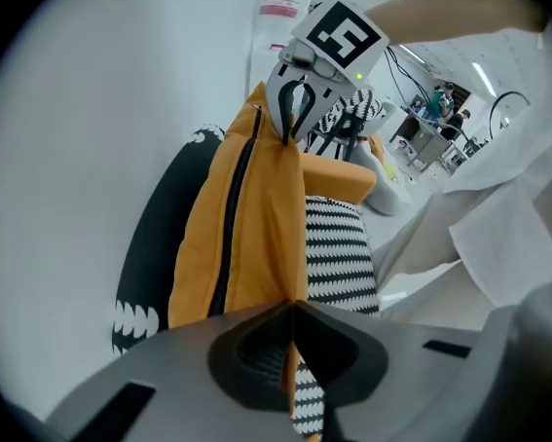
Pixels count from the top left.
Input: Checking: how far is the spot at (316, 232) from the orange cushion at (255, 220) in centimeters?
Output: 42.0
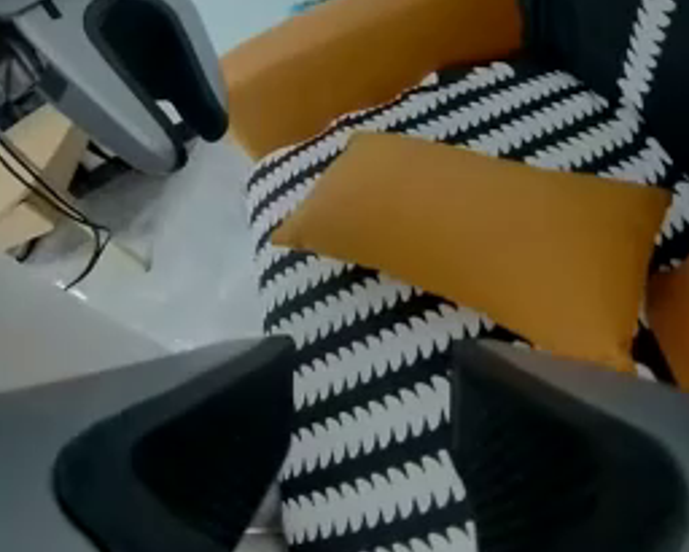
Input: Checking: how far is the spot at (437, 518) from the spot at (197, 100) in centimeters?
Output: 38.1
